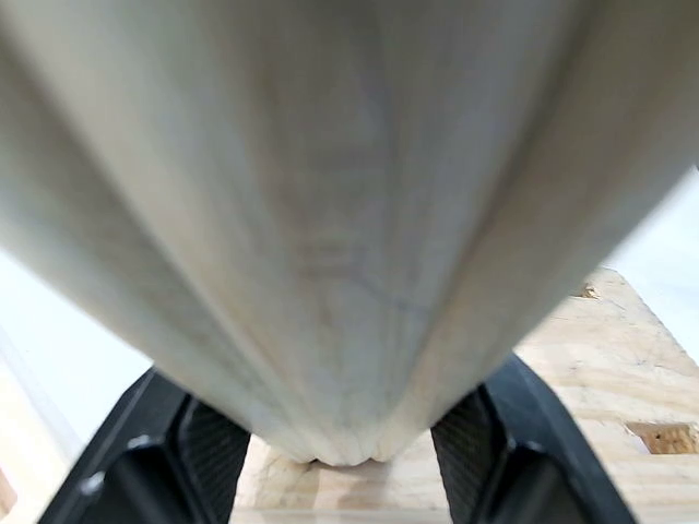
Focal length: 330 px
From the camera, how far is pixel (235, 134)? Report lengths in inches. Tell me briefly.
Approximately 1.3 inches.
Is the separation between pixel (49, 52) and the camera under 0.7 inches?
Nope.
Pixel (260, 469) — depth? Report lengths in inches. Tell me briefly.
Maybe 3.7 inches.
